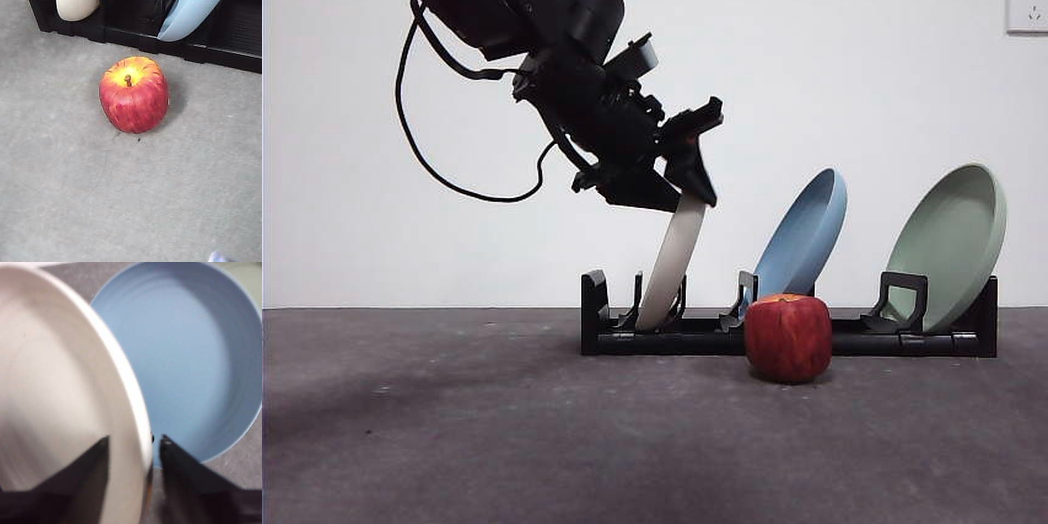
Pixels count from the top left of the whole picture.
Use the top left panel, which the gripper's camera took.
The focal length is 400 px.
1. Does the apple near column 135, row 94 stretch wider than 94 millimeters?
No.
